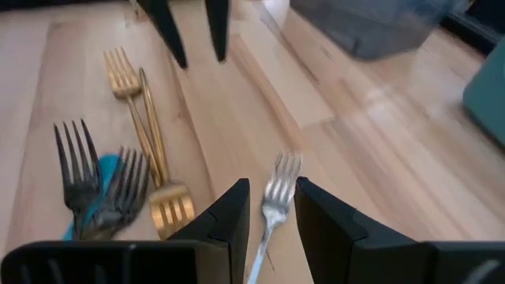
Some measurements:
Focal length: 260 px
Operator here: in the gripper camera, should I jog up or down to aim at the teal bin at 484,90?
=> Up
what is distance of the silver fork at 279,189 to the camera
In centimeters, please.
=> 20 cm
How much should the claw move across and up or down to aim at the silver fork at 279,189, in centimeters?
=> Right: 1 cm; down: 5 cm
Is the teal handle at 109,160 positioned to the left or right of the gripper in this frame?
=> Left
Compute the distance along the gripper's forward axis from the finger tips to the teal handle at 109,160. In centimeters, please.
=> 9 cm
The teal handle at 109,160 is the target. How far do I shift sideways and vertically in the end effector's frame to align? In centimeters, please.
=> Left: 12 cm; down: 3 cm
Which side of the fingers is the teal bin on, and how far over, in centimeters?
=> Right: 21 cm
